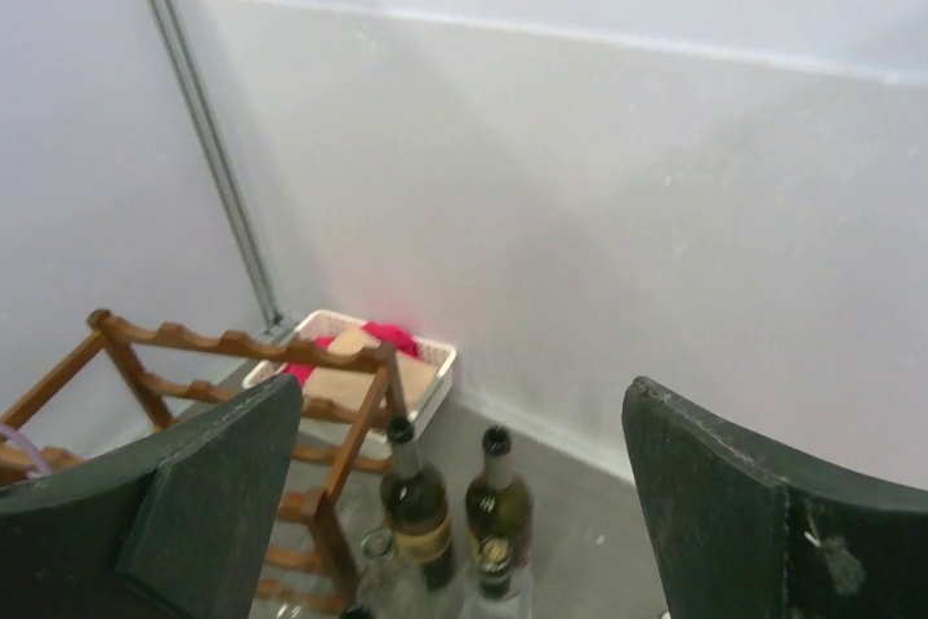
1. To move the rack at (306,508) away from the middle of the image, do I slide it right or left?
left
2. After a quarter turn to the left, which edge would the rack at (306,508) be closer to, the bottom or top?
bottom
